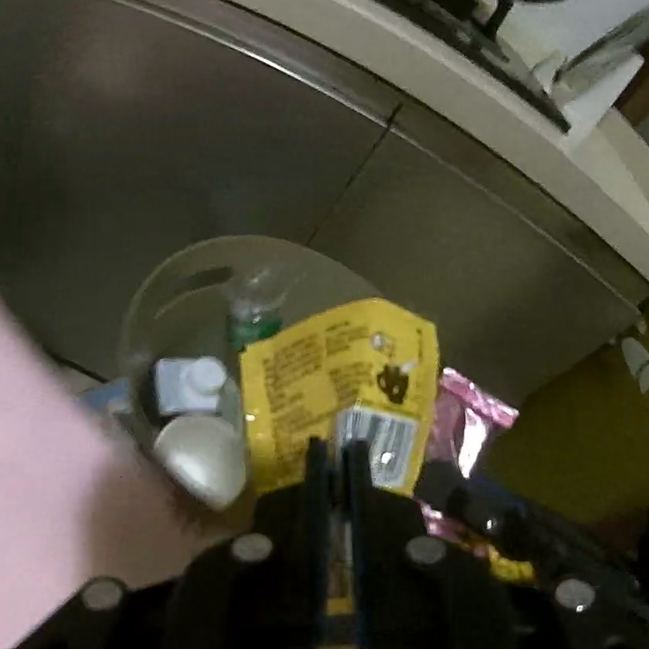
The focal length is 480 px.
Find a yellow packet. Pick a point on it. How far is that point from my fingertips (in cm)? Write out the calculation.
Where the fingertips would meet: at (333, 469), depth: about 13.1 cm
Yellow packet: at (355, 369), depth: about 13.1 cm
Forward = object depth - fingertip depth = 13.1 - 13.1 = 0.0 cm
Right of the fingertips: about 0.6 cm
Down from the fingertips: about -2.8 cm
Total distance = sqrt(forward^2 + right^2 + down^2) = sqrt(0.0^2 + 0.6^2 + (-2.8)^2) = 2.9 cm
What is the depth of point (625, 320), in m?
0.508
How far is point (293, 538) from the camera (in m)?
0.086
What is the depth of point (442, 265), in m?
0.493
